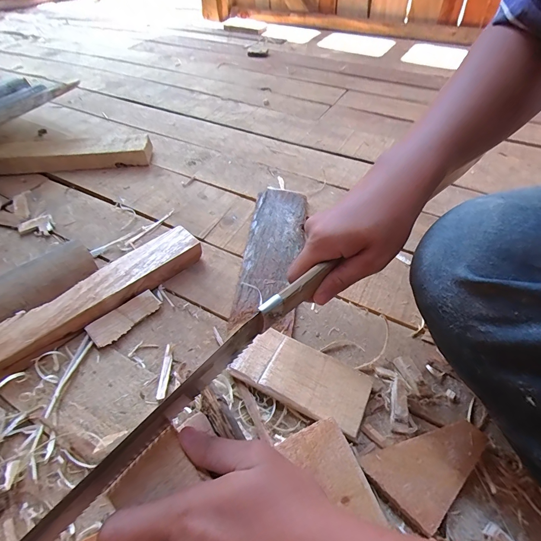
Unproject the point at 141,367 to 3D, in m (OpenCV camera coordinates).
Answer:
(-0.135, 0.101, 0.345)

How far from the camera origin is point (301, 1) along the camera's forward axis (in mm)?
1103

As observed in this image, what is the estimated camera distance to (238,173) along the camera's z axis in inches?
22.34

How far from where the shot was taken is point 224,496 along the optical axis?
0.174m

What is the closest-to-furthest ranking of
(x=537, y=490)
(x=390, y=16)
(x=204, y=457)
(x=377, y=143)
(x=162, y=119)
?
1. (x=204, y=457)
2. (x=537, y=490)
3. (x=377, y=143)
4. (x=162, y=119)
5. (x=390, y=16)

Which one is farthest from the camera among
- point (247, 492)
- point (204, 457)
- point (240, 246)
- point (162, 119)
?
point (162, 119)

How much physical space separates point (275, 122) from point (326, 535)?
0.689 m

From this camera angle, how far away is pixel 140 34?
115.6 centimetres

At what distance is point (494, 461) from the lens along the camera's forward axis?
0.275m

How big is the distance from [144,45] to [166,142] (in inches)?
27.06

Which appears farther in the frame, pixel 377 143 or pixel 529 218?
pixel 377 143

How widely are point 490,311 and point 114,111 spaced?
82.3cm

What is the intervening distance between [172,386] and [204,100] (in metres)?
0.663

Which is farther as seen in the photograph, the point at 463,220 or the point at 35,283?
the point at 35,283

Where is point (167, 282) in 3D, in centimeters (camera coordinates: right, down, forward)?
(-12.9, 1.6, 41.6)

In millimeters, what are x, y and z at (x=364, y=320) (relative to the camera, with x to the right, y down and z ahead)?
(107, 57, 378)

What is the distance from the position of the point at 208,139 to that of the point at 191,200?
18.6 centimetres

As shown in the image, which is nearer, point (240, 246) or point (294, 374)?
point (294, 374)

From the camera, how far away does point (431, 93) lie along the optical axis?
750 mm

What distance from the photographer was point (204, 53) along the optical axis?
97.2 cm

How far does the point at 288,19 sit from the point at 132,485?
134.0 centimetres

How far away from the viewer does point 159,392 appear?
320mm

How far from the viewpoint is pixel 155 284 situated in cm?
40.7
